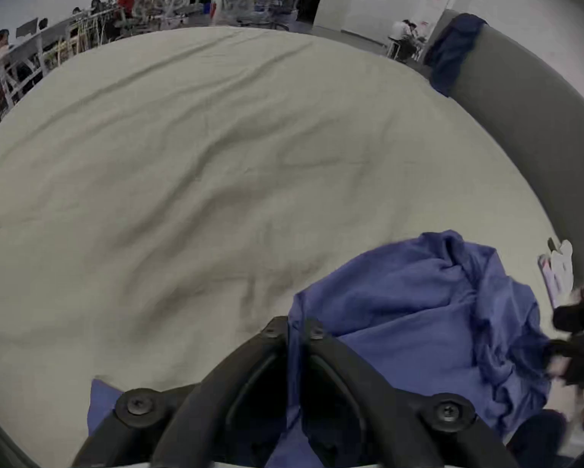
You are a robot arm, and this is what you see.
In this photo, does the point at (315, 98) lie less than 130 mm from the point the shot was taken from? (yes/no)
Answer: no
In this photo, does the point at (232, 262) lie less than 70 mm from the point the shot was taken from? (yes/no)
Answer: no
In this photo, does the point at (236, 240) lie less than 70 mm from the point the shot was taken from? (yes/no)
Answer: no
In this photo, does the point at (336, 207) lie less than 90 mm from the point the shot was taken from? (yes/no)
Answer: no
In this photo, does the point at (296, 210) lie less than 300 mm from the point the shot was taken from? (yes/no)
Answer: yes
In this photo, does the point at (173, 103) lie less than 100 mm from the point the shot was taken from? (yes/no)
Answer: no
